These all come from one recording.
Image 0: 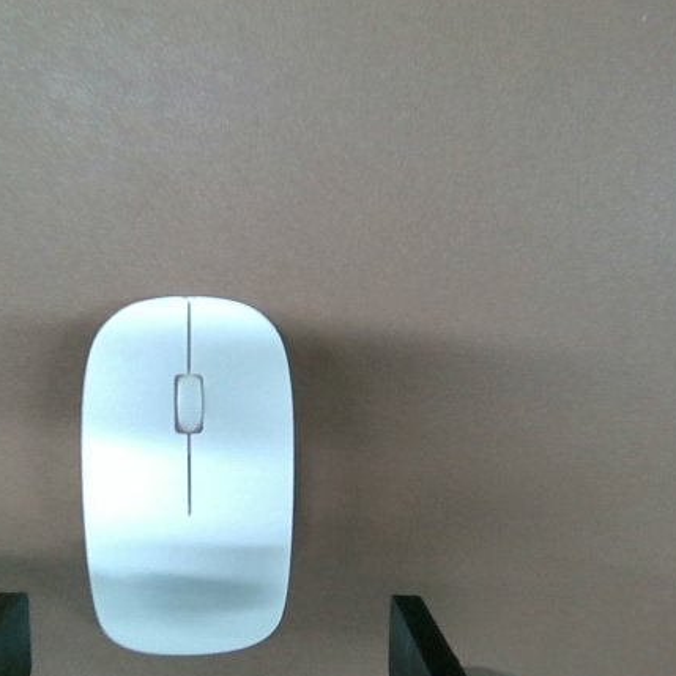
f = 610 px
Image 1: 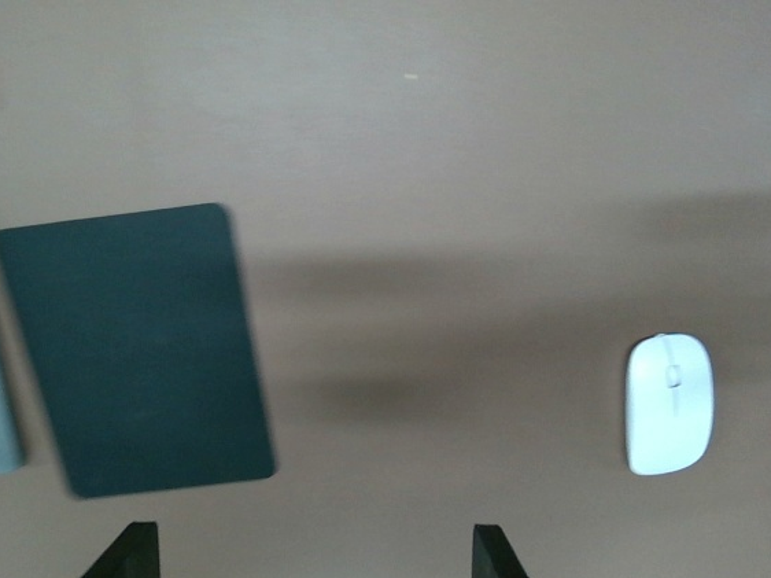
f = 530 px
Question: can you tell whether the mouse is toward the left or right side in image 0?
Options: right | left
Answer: left

